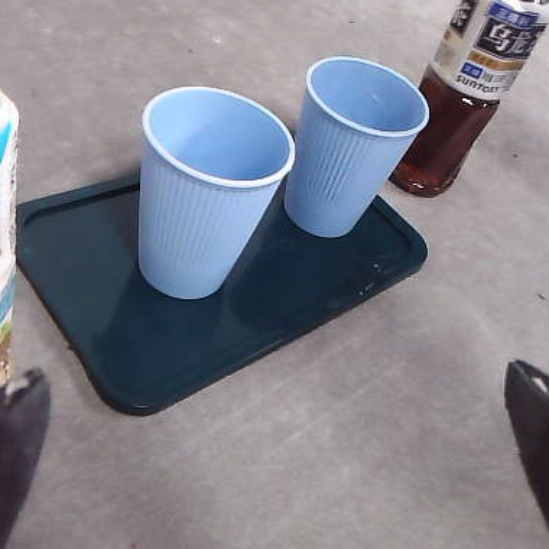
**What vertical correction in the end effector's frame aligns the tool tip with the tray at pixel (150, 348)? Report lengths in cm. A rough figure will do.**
down: 12 cm

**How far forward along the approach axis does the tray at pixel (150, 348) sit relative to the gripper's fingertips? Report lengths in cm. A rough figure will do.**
roughly 22 cm

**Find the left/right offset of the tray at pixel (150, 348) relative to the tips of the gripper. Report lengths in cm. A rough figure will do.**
left: 7 cm

